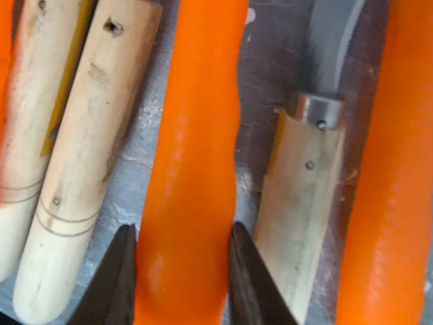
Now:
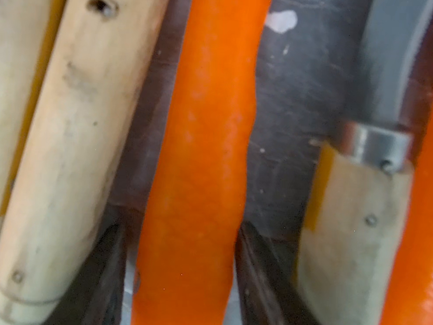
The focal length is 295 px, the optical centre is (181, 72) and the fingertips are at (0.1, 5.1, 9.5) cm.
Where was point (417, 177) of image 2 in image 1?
[361, 138]
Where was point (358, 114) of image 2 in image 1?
[306, 87]
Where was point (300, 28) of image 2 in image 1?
[258, 21]
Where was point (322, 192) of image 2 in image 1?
[277, 147]
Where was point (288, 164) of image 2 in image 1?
[257, 128]
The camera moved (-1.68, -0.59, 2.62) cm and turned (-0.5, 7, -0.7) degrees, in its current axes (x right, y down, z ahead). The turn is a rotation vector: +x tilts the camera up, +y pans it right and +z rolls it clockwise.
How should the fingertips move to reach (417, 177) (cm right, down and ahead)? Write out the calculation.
Match in image 1: (361, 138)
Lens distortion: small
Corrected for the turn = (361, 138) rotated by (0.5, -7, 0.7) degrees = (314, 133)
Disparity in x = 314 - 417 = -103 px
Pixels from centre = 314 - 181 = 133 px
Depth = (focal length * move right - pixels from centre * move ahead) / disparity = (295 * (-1.68) - 133 * 2.62) / (-103) = (-495.6 - 348.46) / (-103) = -844.06 / (-103) = 8.2 cm
Right of the camera ~ 6.6 cm
Down from the camera ~ 2.7 cm
From the fingertips = (right, down, depth) - fingertips = (6.6, 2.7, 8.2) - (0.1, 5.1, 9.5) = (6.5, -2.4, -1.3) cm
Between the fingers? no
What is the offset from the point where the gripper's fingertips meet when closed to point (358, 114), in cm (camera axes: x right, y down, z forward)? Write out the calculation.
Match in image 1: (306, 87)
Lens distortion: small
Corrected for the turn = (306, 87) rotated by (0.5, -7, 0.7) degrees = (265, 85)
Disparity in x = 265 - 358 = -93 px
Pixels from centre = 265 - 181 = 84 px
Depth = (focal length * move right - pixels from centre * move ahead) / disparity = (295 * (-1.68) - 84 * 2.62) / (-93) = (-495.6 - 220.08) / (-93) = -715.68 / (-93) = 7.7 cm
Right of the camera = (x - centre x) * depth / focal length = (358 - 181) * 7.7 / 295 = 4.6 cm
Down from the camera = (y - centre y) * depth / focal length = (114 - 72) * 7.7 / 295 = 1.1 cm
From the fingertips = (right, down, depth) - fingertips = (4.6, 1.1, 7.7) - (0.1, 5.1, 9.5) = (4.5, -4.0, -1.8) cm
Between the fingers? no
